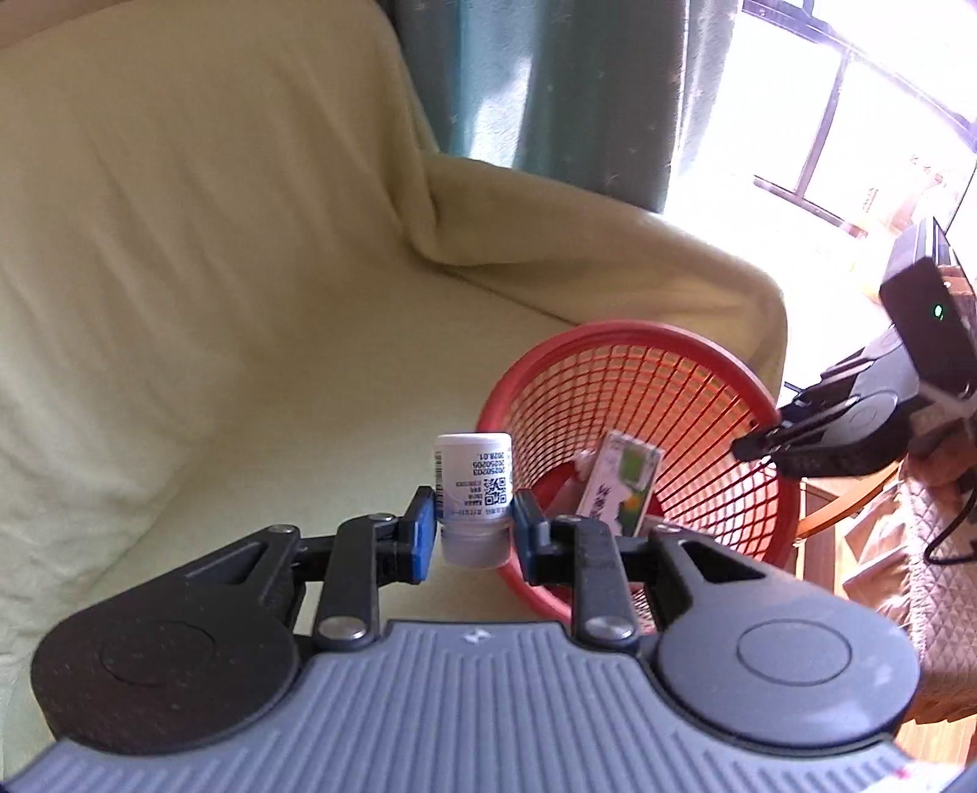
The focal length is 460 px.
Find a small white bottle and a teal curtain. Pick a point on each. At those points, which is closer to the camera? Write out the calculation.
Small white bottle: at (472, 488), depth ≈ 13.5 cm
Teal curtain: at (550, 92), depth ≈ 54.1 cm
Comparison: 13.5 < 54.1
Closer to the camera: small white bottle
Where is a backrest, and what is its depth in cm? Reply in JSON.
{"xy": [184, 214], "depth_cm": 29.2}
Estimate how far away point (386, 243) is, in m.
0.581
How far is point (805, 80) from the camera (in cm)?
130.1
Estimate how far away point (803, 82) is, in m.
1.313
